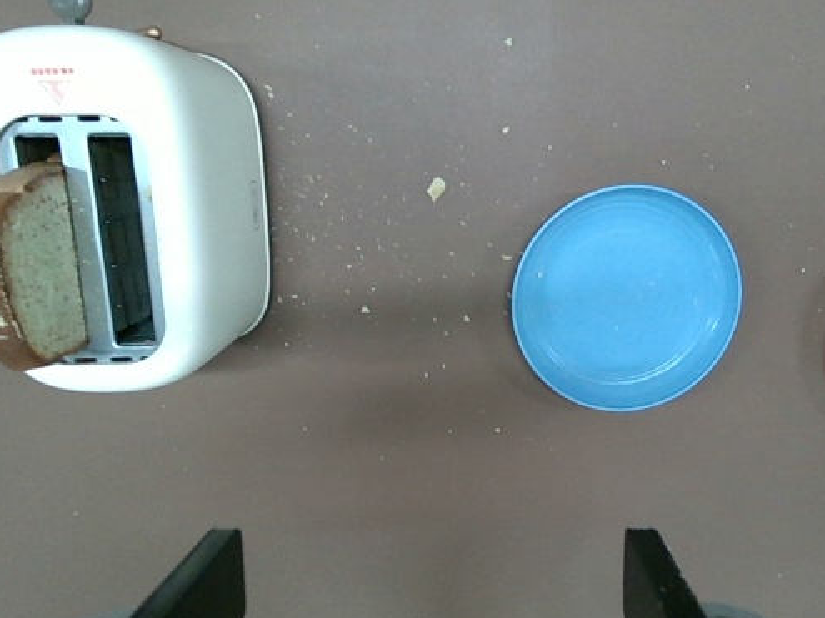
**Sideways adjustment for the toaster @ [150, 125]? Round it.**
0.18 m to the left

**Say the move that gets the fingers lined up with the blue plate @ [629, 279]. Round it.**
0.14 m to the right and 0.04 m up

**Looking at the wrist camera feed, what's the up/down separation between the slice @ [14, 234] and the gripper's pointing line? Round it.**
0.08 m up

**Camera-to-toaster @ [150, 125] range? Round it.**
0.38 m

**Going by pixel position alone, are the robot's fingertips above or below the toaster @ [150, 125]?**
below

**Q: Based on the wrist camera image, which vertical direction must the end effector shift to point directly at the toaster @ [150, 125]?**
up

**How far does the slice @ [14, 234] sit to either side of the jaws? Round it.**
0.23 m to the left

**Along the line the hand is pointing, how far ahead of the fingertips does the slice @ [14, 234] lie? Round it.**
0.17 m

